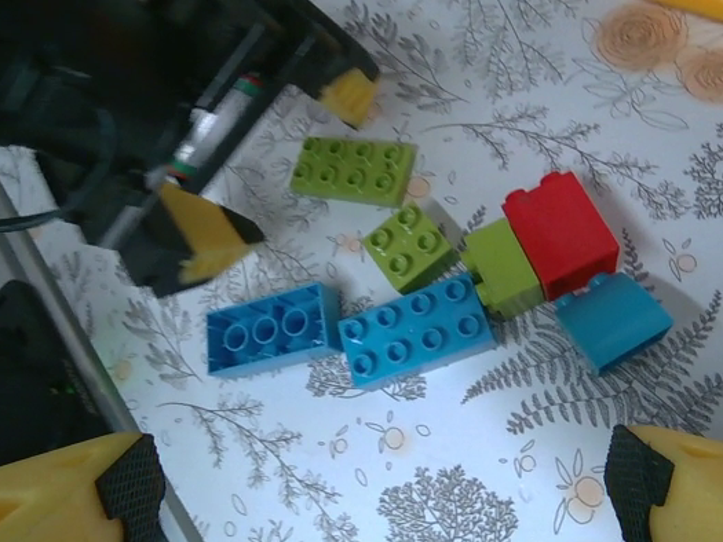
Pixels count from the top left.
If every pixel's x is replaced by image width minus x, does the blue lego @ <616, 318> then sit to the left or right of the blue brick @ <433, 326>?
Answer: left
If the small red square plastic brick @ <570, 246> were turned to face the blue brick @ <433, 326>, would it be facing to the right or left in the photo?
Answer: left
